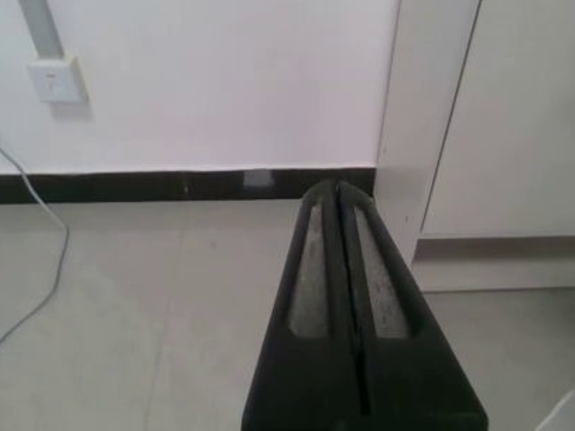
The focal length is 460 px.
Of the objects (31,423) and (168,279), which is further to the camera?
(168,279)

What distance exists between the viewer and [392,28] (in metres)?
0.796

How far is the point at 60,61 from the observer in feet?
2.597

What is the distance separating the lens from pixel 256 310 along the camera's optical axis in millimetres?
802

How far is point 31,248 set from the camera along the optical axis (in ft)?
2.952

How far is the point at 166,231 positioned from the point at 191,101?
262 millimetres

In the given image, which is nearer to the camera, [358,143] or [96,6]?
[96,6]

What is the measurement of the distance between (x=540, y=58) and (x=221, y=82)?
0.528 m

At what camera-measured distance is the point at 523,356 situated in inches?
29.38

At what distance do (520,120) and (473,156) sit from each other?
0.072 m

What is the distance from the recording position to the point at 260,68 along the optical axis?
83.7 centimetres

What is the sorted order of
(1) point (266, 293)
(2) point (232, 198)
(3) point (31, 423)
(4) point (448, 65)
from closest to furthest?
(4) point (448, 65)
(3) point (31, 423)
(1) point (266, 293)
(2) point (232, 198)

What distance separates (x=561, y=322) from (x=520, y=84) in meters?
0.465

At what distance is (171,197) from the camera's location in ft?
3.261

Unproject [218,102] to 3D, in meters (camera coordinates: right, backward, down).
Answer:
(-0.132, -0.875, -0.212)

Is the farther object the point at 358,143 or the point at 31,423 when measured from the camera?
the point at 358,143

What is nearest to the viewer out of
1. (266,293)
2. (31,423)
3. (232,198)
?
(31,423)

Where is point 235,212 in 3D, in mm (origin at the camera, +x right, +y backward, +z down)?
(-112, -978, -5)

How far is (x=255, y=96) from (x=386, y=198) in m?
0.317

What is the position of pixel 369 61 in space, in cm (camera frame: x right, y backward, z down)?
(14.7, -83.5, -27.9)

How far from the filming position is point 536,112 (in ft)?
1.927

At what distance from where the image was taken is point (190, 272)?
0.860 metres

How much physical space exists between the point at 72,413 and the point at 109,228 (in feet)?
1.241
